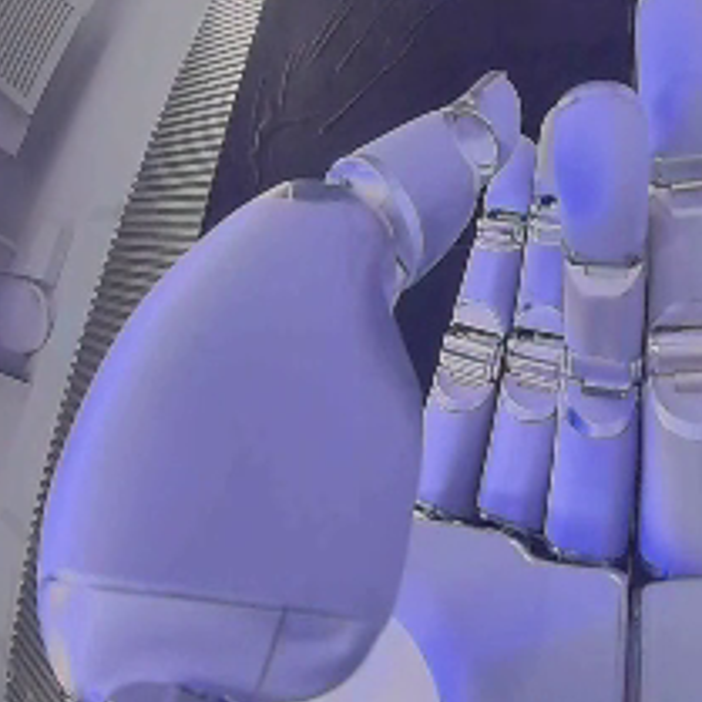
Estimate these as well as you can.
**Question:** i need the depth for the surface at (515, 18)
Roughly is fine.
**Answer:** Its depth is about 3 feet.

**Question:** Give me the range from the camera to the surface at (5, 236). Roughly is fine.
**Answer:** The surface at (5, 236) sits about 5 feet away.

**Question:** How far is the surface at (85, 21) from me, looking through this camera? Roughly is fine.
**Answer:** I'd estimate 5 feet.

